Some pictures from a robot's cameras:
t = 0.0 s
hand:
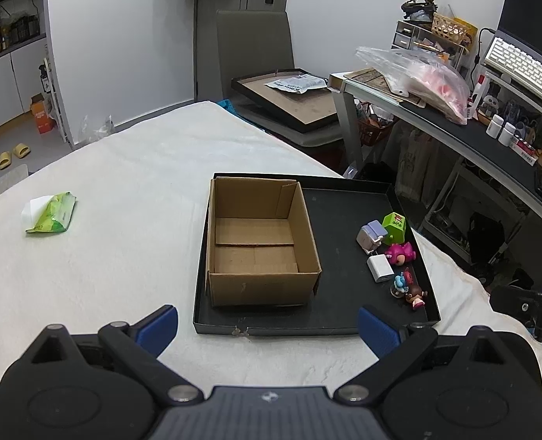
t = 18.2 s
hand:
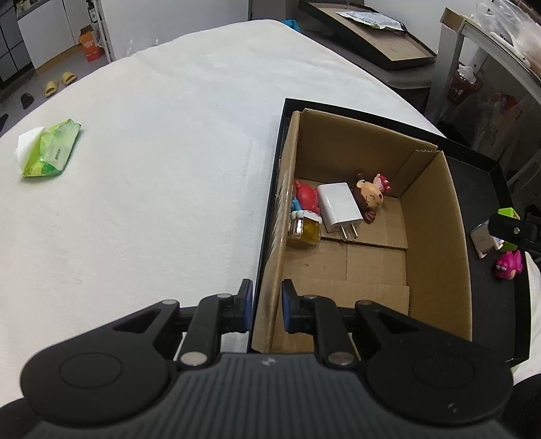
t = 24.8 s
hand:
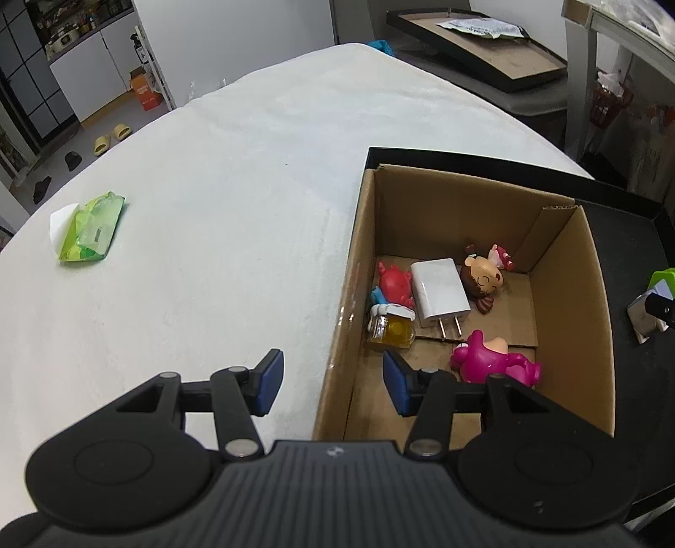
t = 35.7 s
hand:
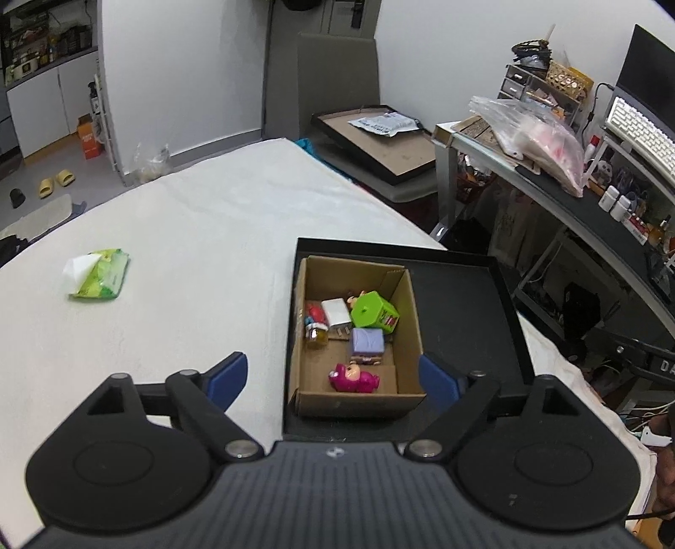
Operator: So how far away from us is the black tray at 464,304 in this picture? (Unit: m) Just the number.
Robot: 0.544
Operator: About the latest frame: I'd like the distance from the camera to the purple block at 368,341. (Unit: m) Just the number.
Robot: 0.420
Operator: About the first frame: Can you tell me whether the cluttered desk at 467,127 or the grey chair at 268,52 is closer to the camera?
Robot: cluttered desk
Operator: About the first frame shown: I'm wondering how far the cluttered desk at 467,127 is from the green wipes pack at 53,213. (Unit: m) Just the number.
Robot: 0.924
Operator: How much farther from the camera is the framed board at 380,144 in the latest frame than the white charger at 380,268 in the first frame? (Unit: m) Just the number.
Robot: 0.428
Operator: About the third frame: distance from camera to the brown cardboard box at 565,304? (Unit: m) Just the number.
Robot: 0.171
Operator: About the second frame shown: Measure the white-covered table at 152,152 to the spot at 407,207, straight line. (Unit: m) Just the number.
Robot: 0.320
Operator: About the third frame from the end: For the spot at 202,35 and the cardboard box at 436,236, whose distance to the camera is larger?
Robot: spot at 202,35
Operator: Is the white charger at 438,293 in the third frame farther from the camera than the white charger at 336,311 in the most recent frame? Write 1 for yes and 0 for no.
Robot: 0
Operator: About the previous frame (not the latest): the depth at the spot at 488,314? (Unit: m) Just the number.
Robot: 0.222
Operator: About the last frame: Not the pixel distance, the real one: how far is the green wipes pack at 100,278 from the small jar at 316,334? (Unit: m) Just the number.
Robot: 0.384
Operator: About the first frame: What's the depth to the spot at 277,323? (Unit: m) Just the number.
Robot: 0.419
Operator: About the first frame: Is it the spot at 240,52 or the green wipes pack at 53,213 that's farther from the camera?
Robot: spot at 240,52
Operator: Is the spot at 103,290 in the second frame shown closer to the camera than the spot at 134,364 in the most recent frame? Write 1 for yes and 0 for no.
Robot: 1
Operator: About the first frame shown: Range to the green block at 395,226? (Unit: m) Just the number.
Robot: 0.522
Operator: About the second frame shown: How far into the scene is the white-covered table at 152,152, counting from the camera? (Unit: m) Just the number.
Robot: 0.294
